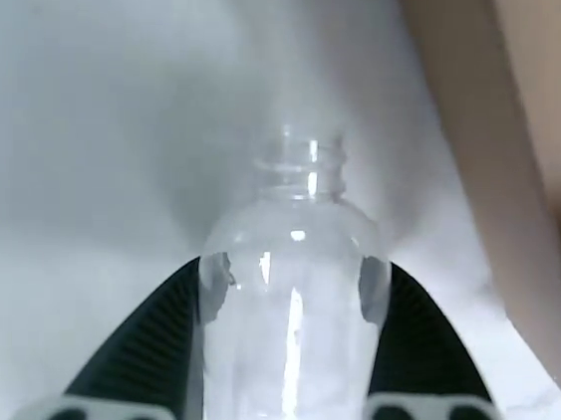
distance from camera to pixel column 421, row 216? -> 122 millimetres.
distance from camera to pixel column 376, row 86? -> 109 millimetres.
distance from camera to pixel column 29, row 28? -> 105 millimetres.
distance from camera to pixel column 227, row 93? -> 110 millimetres.
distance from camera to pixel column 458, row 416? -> 75 millimetres.
